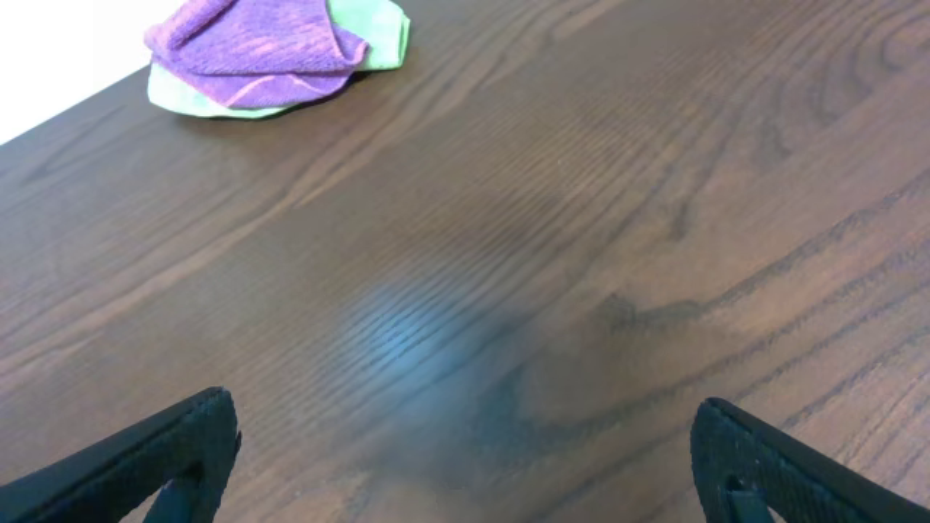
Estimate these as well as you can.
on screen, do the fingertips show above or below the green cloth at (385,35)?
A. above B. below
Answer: B
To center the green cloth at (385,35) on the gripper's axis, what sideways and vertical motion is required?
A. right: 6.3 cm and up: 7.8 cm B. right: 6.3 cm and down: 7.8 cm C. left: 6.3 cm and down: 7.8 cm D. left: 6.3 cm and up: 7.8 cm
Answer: D
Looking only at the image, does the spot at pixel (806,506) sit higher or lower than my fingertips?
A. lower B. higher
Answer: A
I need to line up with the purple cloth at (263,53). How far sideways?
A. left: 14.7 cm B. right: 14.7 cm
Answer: A
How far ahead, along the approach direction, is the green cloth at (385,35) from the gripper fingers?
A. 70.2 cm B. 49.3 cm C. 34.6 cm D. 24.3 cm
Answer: C
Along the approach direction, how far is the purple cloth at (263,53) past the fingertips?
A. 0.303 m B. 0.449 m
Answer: A
